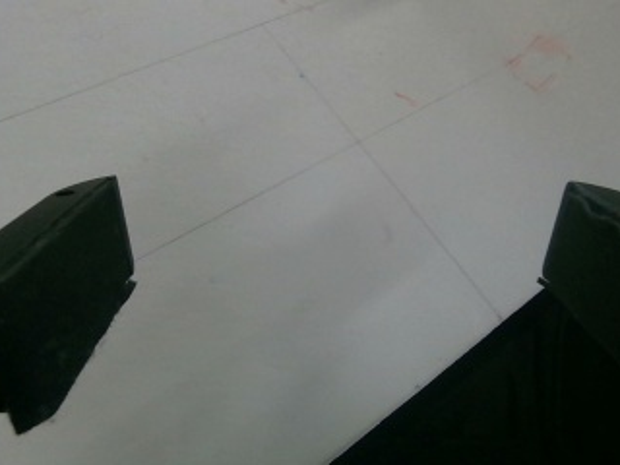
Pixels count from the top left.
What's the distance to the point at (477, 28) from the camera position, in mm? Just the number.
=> 257
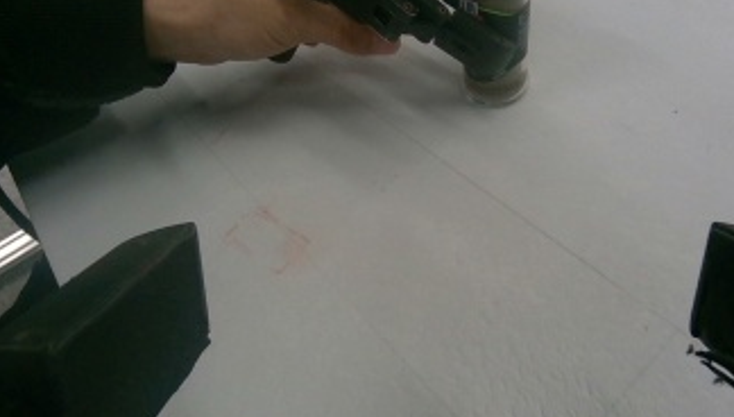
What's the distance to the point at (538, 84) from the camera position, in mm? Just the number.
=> 300
